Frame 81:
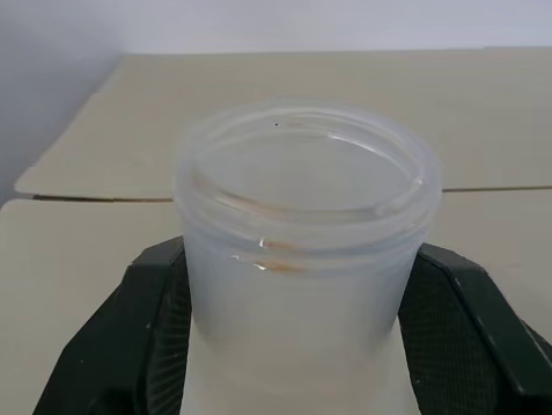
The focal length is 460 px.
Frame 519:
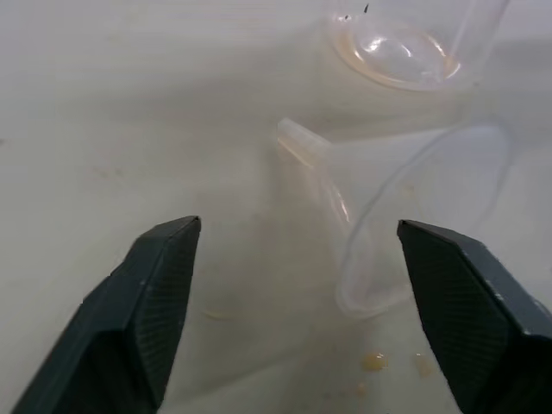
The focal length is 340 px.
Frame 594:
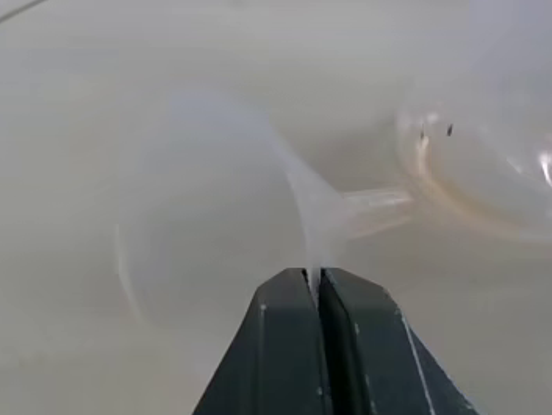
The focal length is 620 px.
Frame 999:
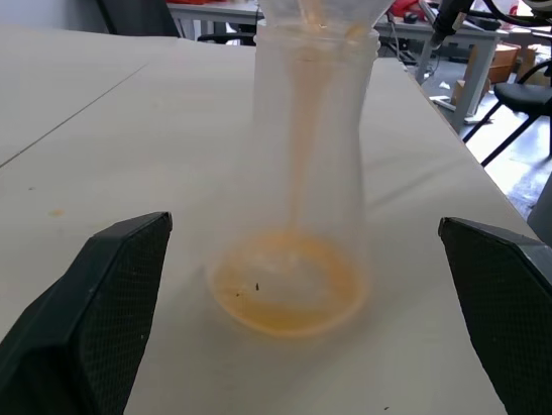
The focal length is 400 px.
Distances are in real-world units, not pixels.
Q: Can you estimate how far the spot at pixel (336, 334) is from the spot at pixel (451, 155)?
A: 10.8 inches
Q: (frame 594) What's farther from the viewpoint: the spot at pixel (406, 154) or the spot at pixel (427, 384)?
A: the spot at pixel (406, 154)
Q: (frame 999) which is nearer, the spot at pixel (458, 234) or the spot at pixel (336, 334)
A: the spot at pixel (458, 234)
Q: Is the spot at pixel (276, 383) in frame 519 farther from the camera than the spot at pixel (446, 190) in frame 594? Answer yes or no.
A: no
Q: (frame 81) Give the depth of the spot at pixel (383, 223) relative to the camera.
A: 3.1 inches
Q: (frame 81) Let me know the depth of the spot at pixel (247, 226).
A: 2.9 inches
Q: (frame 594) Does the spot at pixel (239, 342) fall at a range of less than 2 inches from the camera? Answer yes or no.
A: no
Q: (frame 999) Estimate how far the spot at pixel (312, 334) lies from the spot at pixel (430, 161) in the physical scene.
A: 9.9 inches
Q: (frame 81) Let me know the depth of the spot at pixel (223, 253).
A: 3.0 inches
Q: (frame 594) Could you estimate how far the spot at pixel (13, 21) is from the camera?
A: 10.2 inches
